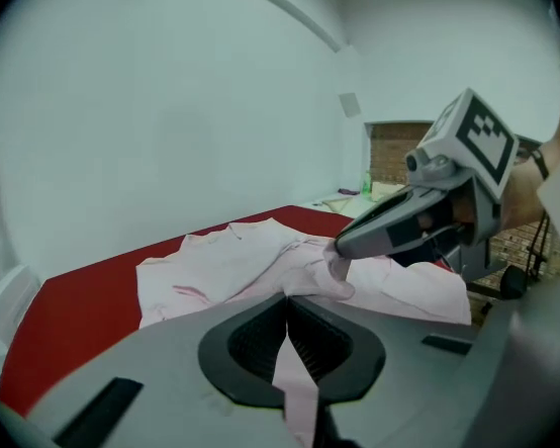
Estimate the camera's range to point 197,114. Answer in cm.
45.8

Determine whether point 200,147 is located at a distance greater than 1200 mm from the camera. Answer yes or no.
no

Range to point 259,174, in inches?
28.2

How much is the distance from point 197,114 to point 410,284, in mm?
818

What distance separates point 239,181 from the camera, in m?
0.655

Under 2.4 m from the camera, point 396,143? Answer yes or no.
yes

